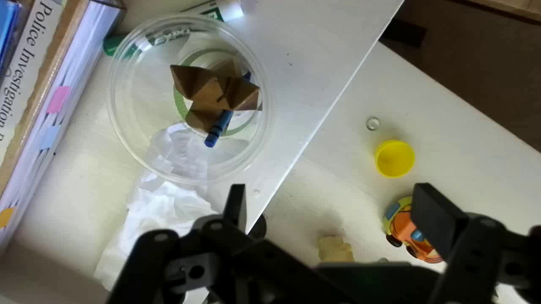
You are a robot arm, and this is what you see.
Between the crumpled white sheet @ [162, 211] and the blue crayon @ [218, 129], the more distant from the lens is the crumpled white sheet.
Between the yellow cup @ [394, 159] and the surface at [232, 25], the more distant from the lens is the yellow cup @ [394, 159].
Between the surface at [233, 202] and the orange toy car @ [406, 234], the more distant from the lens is the orange toy car @ [406, 234].
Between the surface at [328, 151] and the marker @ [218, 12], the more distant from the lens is the surface at [328, 151].
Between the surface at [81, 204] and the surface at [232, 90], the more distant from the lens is the surface at [81, 204].
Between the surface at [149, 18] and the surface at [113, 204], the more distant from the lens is the surface at [113, 204].
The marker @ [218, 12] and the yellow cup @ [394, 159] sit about 15 inches from each other.
